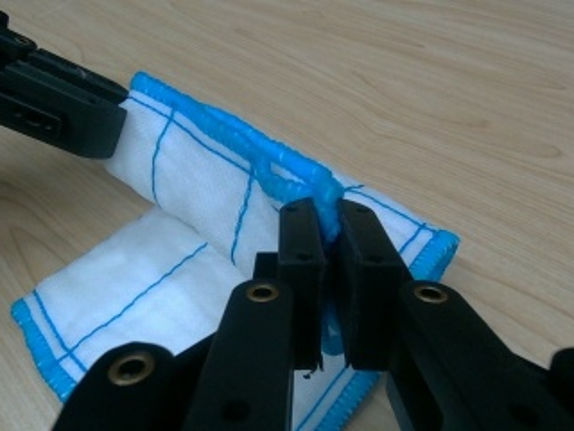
Given the spot at pixel (347, 369) and the spot at pixel (250, 61), return the one closer to the camera.
spot at pixel (347, 369)

Given the spot at pixel (483, 76) and the spot at pixel (501, 232), return the one closer to the camera.
spot at pixel (501, 232)

Given the spot at pixel (131, 135) and the spot at pixel (221, 81), return the one closer to the camera.
spot at pixel (131, 135)

what is distance between the spot at pixel (250, 61) and the spot at pixel (501, 232)
I need it in inches.
8.3

How far does the spot at pixel (427, 131) lie from the point of view of this shot (inches)?
9.2

Roughly how far is the spot at pixel (427, 131) from the spot at pixel (221, 81) in the actual scene (inches)?
5.8

